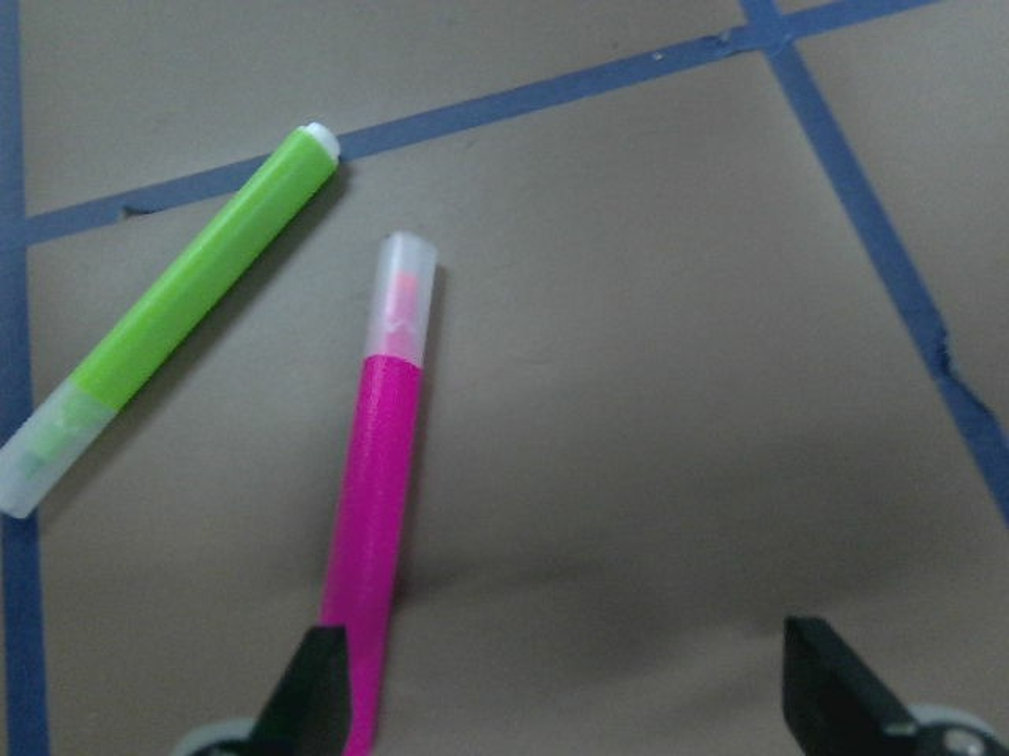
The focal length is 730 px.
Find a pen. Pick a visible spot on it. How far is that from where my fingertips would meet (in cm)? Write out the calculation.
Where the fingertips would meet: pixel (561, 641), depth ≈ 16.0 cm
Pen: pixel (68, 421), depth ≈ 18.7 cm
Forward = object depth − fingertip depth = 18.7 − 16.0 = 2.7 cm
Right of the fingertips ≈ -12.4 cm
Down from the fingertips ≈ -4.7 cm
Straight-line distance = √(forward² + right² + down²) = √(2.7² + (-12.4)² + (-4.7)²) = 13.5 cm
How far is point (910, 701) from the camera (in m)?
0.160
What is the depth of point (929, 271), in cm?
19.2
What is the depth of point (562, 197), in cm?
21.0
